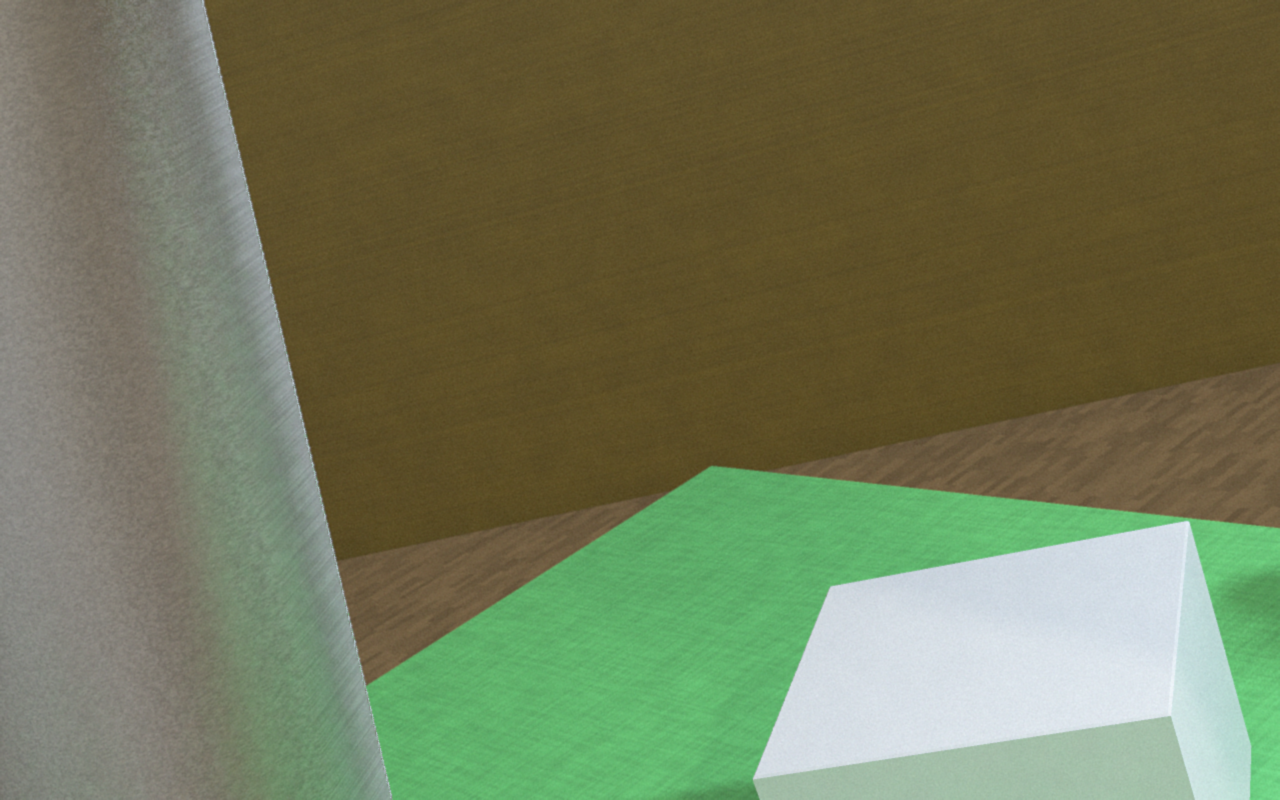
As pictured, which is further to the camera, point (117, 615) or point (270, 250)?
point (270, 250)

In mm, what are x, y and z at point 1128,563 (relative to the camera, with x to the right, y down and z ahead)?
(170, 57, 765)

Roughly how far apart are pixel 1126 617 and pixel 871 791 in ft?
0.347

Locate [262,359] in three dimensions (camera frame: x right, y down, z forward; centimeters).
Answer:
(-5.3, -0.6, 30.6)

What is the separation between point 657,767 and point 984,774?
0.284 meters

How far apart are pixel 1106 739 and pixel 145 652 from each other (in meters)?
0.439

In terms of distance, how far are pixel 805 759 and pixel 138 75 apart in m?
0.473

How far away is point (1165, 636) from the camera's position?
0.708 meters

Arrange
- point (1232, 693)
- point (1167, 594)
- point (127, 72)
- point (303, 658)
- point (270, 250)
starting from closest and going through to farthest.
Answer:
point (127, 72)
point (303, 658)
point (1167, 594)
point (1232, 693)
point (270, 250)

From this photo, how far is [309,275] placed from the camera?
3.810 m

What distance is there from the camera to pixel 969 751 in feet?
2.252

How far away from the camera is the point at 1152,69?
330.6 centimetres

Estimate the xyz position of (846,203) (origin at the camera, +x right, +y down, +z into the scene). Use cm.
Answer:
(33.0, -31.4, 351.1)

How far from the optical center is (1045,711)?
689mm

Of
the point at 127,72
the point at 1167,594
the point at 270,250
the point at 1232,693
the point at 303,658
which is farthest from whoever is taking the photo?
the point at 270,250

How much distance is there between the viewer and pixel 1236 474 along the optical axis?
3107mm

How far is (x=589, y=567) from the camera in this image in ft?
3.916

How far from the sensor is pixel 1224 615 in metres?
0.911

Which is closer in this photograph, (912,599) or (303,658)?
(303,658)

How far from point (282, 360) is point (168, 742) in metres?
0.056

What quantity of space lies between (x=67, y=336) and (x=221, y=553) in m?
0.038

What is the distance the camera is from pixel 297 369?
3889mm

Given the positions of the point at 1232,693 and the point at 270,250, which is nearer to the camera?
the point at 1232,693
